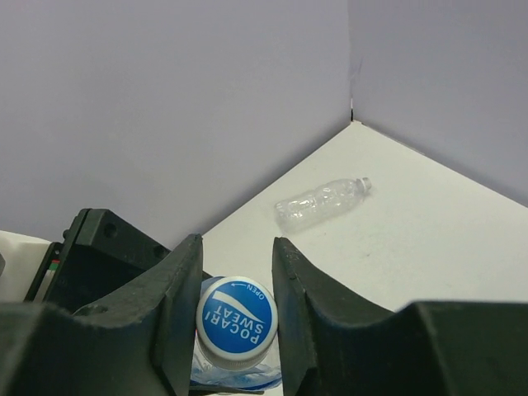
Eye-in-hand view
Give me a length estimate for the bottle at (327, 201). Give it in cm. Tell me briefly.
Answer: The length of the bottle at (327, 201) is about 21.4 cm.
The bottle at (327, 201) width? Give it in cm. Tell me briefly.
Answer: The span of the bottle at (327, 201) from edge to edge is 7.7 cm.
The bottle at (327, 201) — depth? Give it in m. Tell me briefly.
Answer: In camera coordinates, the bottle at (327, 201) has a depth of 0.796 m.
